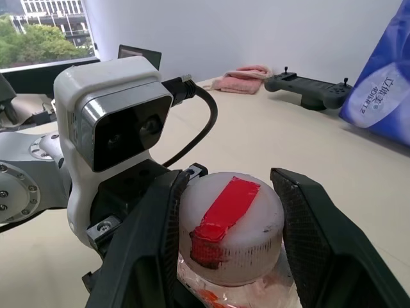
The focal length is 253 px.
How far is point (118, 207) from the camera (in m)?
0.137
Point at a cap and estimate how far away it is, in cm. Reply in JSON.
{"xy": [230, 224], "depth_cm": 7.6}
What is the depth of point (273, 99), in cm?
73.1
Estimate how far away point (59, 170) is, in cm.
18.7
